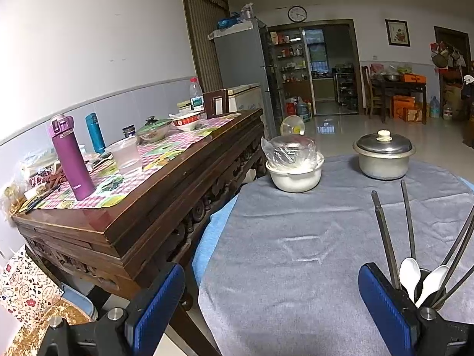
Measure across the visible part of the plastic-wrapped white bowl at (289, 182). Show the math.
True span ≈ 15.2 cm
Edge pixels: (271, 178), (321, 171)
Span in pixels = √((321 - 271)² + (178 - 171)²) = 50 px
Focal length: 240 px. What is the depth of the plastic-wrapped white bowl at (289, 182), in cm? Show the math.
Depth = focal length × true span / span in pixels = 240 × 15.2 / 50 = 73.0 cm
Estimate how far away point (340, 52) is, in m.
3.976
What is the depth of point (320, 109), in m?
4.706
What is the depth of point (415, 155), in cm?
224.3
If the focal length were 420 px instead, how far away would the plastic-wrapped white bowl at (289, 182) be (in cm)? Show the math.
Depth = focal length × true span / span in pixels = 420 × 15.2 / 50 = 127.7 cm
